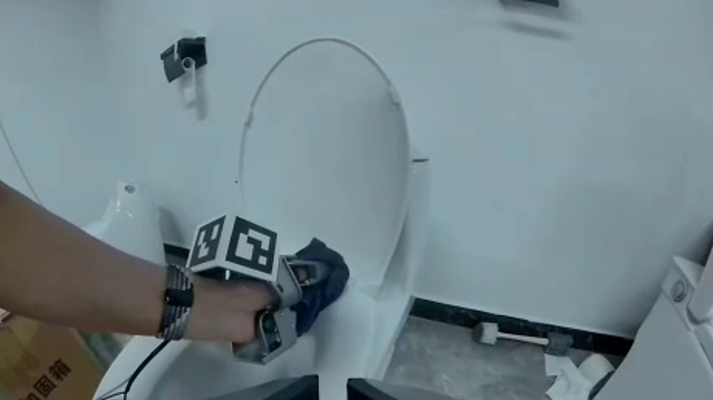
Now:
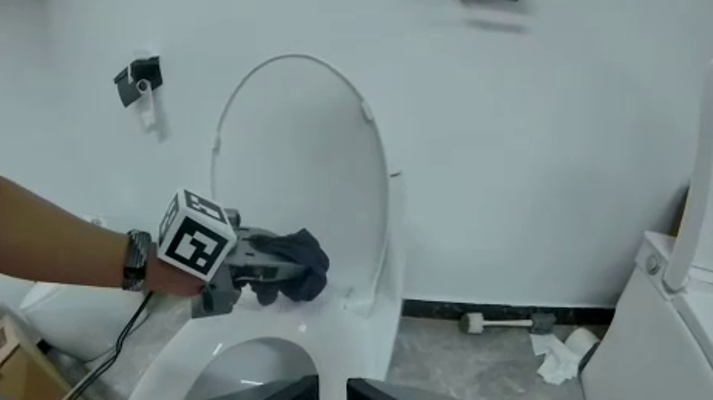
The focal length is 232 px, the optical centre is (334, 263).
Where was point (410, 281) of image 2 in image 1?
[425, 281]
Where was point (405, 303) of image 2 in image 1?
[417, 302]
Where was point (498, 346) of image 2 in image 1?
[510, 361]
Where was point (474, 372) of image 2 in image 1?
[480, 383]
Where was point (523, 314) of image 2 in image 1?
[540, 331]
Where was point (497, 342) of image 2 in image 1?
[509, 356]
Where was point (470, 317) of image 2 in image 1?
[485, 326]
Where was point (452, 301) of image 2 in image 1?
[467, 308]
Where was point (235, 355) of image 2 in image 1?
hidden
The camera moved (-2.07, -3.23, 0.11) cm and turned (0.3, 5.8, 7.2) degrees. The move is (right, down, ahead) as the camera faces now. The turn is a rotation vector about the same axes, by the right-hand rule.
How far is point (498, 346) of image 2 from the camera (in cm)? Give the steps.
In image 1: (510, 361)
Lens distortion: too large to triangulate
Depth by eye ≈ 69.1 cm
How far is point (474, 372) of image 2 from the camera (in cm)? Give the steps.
In image 1: (480, 383)
Lens distortion: too large to triangulate
Depth by eye ≈ 63.7 cm
